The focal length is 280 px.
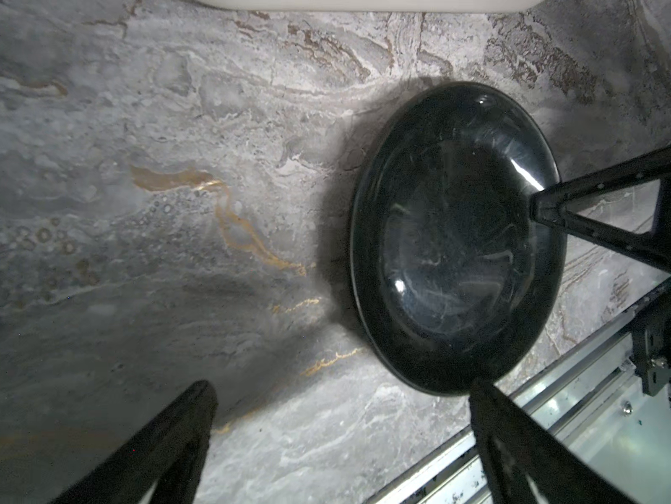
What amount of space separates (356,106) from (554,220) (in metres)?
0.134

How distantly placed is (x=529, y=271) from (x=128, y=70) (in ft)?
0.730

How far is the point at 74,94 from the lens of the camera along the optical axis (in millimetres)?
96

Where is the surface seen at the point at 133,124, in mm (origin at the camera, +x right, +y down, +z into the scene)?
(-74, -44, 103)

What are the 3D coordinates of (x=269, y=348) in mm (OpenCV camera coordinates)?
(-29, 39, 127)

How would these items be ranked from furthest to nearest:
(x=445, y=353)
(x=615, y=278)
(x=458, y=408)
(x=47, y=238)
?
(x=615, y=278)
(x=458, y=408)
(x=445, y=353)
(x=47, y=238)

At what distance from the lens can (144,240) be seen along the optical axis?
10.7 cm

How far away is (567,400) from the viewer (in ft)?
0.705

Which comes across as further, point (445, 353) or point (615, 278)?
point (615, 278)

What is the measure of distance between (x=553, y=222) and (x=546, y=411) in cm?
13.3

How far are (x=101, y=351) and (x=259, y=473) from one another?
3.18 inches

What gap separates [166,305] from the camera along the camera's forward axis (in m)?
0.112

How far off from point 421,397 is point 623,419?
23.0 centimetres

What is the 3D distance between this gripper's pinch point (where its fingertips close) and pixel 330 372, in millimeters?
44

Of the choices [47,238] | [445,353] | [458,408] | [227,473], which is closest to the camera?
[47,238]

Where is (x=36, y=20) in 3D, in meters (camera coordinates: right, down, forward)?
(-0.097, -0.070, 0.091)

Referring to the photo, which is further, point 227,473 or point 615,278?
point 615,278

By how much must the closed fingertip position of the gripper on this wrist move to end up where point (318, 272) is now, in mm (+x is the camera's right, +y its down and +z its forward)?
(-10, -38, 37)

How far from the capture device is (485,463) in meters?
0.090

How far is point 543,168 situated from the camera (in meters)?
0.164

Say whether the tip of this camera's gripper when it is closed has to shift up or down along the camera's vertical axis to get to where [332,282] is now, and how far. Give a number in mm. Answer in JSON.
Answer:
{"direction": "up", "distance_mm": 33}

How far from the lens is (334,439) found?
143 millimetres

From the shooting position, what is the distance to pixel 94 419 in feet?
0.349

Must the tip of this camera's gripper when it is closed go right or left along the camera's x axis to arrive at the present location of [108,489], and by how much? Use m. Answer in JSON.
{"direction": "left", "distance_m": 0.046}

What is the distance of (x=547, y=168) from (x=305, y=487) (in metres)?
0.209

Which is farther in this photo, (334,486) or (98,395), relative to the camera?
(334,486)

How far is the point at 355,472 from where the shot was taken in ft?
0.488
